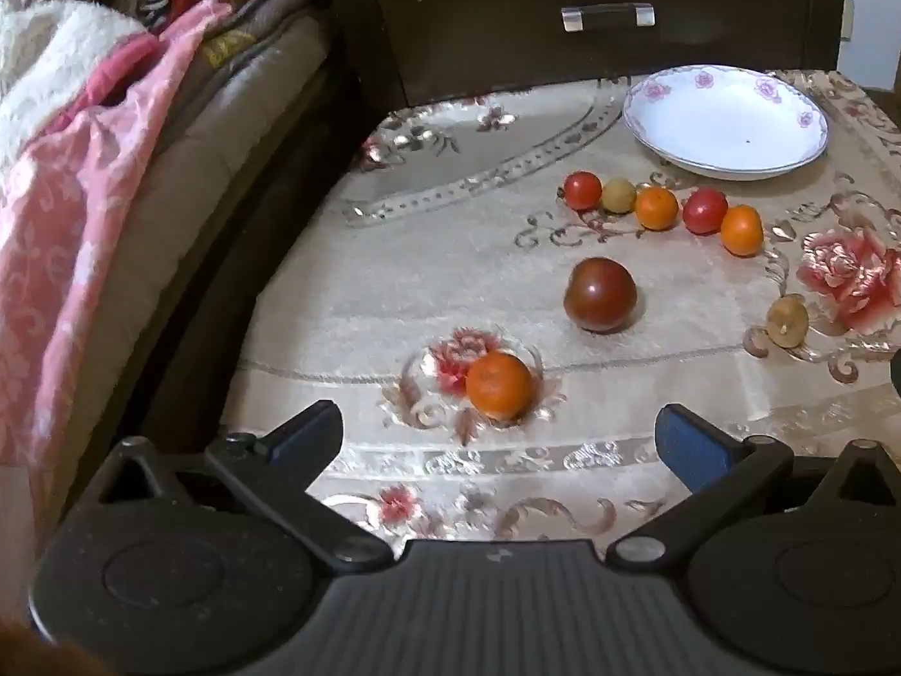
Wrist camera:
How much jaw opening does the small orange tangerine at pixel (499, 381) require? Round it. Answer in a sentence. The estimated width of the small orange tangerine at pixel (499, 381) is 4 cm.
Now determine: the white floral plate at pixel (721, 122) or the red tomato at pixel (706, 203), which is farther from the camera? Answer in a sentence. Between the white floral plate at pixel (721, 122) and the red tomato at pixel (706, 203), the more distant from the lens is the white floral plate.
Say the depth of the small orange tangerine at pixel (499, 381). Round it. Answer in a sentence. The z-distance from the camera to the small orange tangerine at pixel (499, 381) is 24 cm.
